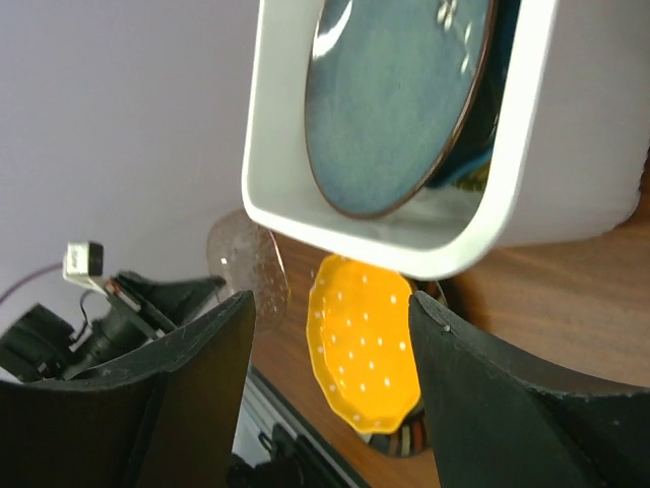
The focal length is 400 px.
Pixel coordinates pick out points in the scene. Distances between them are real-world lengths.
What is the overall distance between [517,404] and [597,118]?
17.7cm

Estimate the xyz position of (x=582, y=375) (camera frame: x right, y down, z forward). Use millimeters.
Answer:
(47, 23, 74)

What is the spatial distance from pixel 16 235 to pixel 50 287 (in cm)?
9.3

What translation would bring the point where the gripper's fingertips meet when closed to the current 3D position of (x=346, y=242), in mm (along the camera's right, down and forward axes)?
(9, -22, 66)

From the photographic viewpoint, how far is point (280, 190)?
1.172 ft

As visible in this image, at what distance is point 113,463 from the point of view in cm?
6.0

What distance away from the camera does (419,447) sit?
1.197 ft

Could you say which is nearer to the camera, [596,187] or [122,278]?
[596,187]

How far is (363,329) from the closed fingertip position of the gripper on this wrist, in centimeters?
29.7

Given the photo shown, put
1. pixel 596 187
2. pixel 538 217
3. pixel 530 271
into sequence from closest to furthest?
pixel 538 217 → pixel 596 187 → pixel 530 271

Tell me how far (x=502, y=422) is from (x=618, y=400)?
26mm

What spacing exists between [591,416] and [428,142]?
0.20 meters

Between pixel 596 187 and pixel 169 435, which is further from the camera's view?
pixel 596 187

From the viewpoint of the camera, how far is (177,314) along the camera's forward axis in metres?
0.48

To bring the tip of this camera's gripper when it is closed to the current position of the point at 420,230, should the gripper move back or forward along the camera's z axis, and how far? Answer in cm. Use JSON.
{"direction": "forward", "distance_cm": 11.5}

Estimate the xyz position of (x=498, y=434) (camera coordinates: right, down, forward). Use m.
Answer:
(0.028, 0.032, 0.068)

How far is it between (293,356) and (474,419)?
1.915 feet

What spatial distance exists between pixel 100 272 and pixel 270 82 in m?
0.31

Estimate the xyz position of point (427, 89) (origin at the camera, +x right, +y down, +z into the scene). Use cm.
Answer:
(5.5, -9.4, 23.4)

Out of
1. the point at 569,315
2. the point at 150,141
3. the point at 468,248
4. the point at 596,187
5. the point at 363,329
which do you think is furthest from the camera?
the point at 150,141

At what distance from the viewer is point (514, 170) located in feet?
0.42

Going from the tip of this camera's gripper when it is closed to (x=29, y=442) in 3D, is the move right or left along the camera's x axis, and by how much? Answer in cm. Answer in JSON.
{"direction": "left", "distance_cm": 3.3}

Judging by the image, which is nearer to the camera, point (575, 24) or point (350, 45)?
point (575, 24)

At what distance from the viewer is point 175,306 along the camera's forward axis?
1.569ft

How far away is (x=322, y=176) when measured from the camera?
333mm

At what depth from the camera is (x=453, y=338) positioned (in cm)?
9.6

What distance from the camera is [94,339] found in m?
0.46
